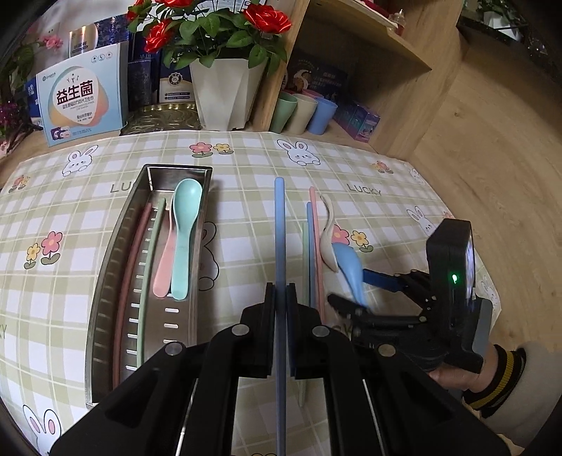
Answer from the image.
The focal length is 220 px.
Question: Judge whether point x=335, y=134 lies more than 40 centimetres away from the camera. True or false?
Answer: true

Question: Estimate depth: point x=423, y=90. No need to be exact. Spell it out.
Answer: forty-three centimetres

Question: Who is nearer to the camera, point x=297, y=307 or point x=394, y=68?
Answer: point x=297, y=307

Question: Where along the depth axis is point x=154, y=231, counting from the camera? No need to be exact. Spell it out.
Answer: twenty-two centimetres

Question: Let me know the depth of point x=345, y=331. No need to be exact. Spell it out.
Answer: twenty-one centimetres

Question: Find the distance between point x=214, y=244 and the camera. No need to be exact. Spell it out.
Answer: twenty-four centimetres

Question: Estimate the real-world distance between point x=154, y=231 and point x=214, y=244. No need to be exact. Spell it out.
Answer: seven centimetres

